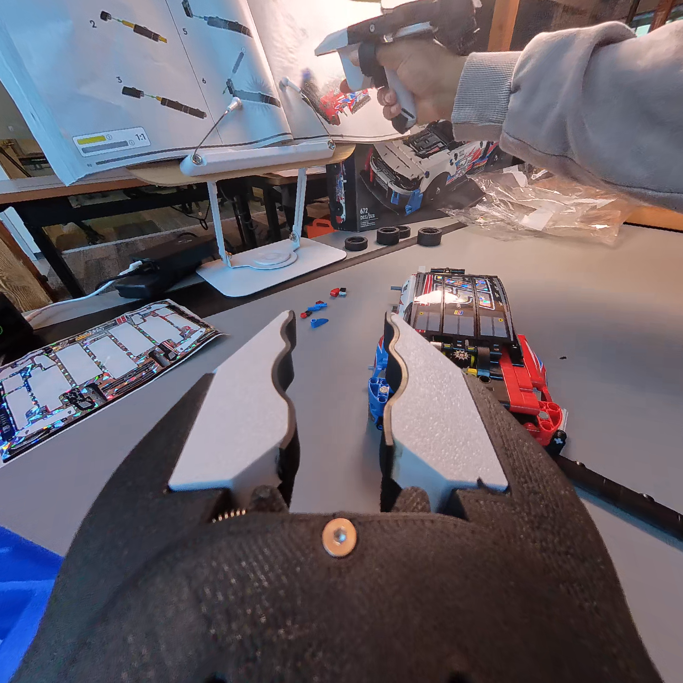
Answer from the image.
The scene depth at the surface at (207, 423) is 3 inches.
The surface at (115, 248) is more remote from the camera than the surface at (208, 323) by 99 inches.
Ranking the surface at (390, 614) and the surface at (200, 257) by depth, the farther comes out as the surface at (200, 257).
Looking through the camera, the surface at (600, 95) is about 10 inches away.
Looking through the camera, the surface at (290, 525) is about 2 inches away.
